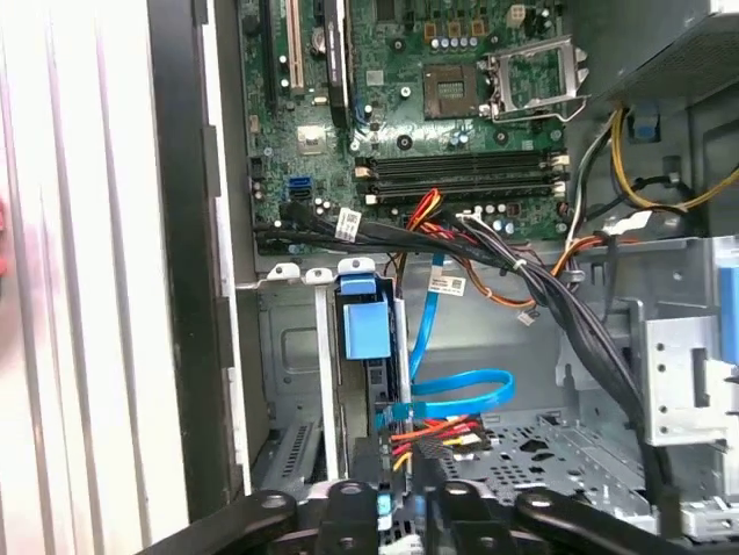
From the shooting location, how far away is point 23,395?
1.212 feet

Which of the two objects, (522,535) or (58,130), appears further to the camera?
(58,130)

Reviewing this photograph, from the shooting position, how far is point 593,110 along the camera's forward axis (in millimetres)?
347

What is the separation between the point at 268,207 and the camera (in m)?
0.351

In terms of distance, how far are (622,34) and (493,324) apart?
0.217 m

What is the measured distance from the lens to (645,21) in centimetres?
26.5

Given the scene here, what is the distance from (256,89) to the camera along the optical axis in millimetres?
351

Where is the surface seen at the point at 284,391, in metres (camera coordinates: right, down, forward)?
(-0.067, 0.091, 0.366)

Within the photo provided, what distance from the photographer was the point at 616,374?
25.1cm

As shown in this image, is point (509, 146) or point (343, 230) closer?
point (343, 230)

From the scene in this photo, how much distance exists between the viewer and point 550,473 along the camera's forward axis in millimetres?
285

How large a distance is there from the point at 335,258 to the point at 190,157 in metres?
0.176

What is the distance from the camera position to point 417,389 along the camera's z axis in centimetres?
27.0

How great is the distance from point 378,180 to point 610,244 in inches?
6.49

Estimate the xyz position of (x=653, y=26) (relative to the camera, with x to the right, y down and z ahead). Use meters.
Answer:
(0.160, -0.141, 0.259)

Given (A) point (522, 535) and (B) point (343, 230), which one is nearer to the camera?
(A) point (522, 535)

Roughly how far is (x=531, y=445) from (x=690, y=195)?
234 mm

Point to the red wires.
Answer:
(437, 434)
